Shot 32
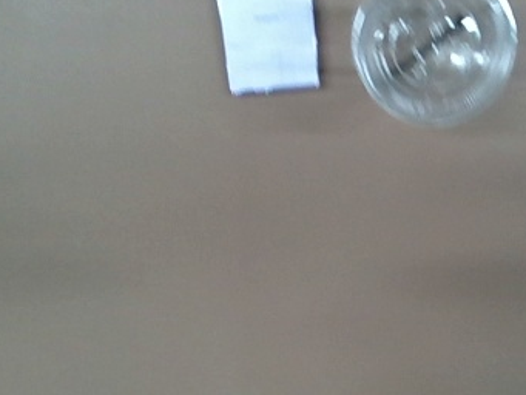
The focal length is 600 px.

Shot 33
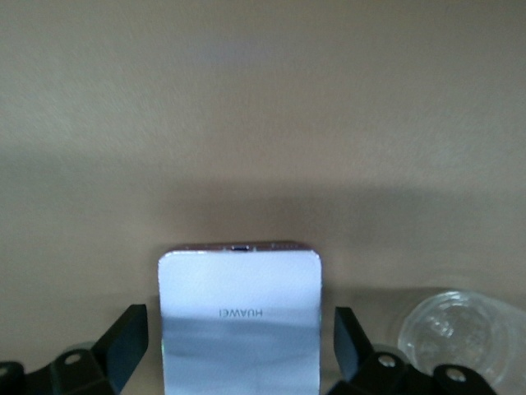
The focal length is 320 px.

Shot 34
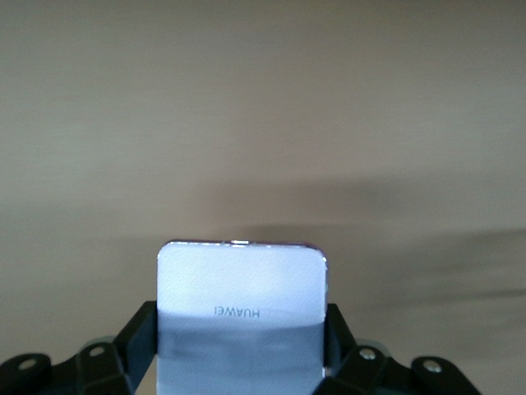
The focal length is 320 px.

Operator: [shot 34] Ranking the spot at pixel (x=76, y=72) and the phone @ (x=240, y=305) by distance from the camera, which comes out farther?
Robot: spot at pixel (x=76, y=72)
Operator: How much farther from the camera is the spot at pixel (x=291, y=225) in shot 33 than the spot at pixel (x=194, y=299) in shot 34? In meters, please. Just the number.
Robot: 0.023
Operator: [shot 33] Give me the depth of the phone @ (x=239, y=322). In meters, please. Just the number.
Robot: 0.143
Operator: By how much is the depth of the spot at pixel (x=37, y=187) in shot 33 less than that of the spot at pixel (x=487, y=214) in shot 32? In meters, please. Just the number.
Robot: 0.365
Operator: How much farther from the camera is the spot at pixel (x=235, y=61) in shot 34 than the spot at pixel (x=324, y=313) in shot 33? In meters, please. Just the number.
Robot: 0.054
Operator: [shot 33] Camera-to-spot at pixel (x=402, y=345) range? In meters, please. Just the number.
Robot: 0.168
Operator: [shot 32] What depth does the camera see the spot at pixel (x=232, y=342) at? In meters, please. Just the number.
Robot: 0.572
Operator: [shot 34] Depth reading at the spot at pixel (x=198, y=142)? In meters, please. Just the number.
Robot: 0.222
